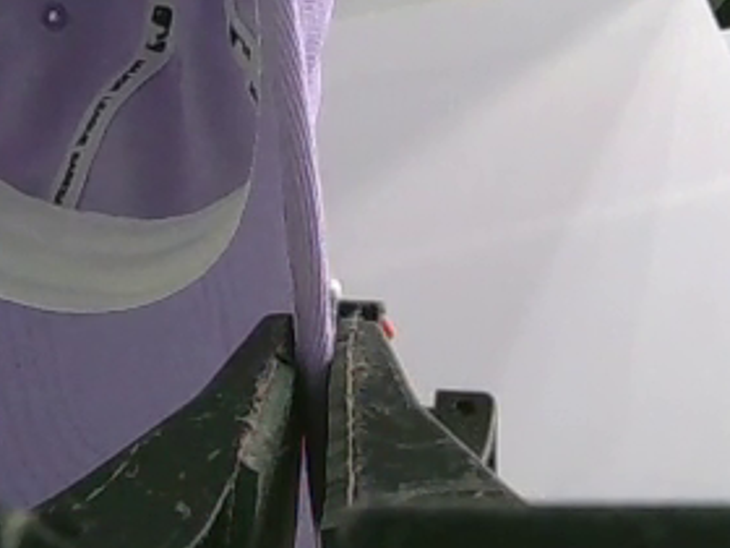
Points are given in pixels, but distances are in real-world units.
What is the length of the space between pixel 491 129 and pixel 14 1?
2.516 feet

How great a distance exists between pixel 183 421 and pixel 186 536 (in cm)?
3.0

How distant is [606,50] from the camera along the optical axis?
3.212 feet

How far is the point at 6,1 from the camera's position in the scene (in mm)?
208

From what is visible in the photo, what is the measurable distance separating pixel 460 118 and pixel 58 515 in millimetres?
890

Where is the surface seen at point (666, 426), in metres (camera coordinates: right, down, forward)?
(0.257, 0.129, 0.880)

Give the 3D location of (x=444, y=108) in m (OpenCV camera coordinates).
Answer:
(0.074, -0.155, 0.950)

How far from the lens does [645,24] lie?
0.990 metres

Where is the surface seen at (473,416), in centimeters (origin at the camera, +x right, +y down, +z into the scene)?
(3.6, 4.7, 34.1)

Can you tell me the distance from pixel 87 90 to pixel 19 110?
0.015m

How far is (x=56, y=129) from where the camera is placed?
213 millimetres

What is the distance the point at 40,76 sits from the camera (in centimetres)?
21.2

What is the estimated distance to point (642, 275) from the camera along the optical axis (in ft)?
3.007

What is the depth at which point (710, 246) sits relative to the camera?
929mm

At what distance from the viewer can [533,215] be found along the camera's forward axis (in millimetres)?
925

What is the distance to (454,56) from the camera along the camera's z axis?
3.170 ft
